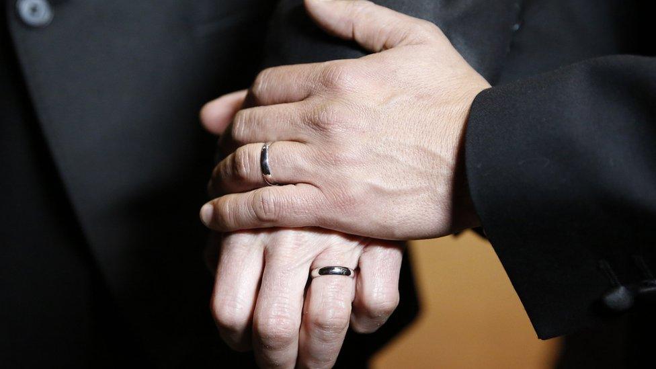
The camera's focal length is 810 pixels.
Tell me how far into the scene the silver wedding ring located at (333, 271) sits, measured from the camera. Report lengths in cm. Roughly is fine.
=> The silver wedding ring located at (333, 271) sits 38 centimetres from the camera.
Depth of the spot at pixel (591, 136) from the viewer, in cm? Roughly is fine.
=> The depth of the spot at pixel (591, 136) is 34 centimetres.
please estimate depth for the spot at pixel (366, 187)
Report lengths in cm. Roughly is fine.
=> The picture puts the spot at pixel (366, 187) at a depth of 37 centimetres.
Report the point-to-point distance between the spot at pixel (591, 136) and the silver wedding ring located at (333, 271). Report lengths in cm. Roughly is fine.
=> The vector from the spot at pixel (591, 136) to the silver wedding ring located at (333, 271) has a length of 13 centimetres.
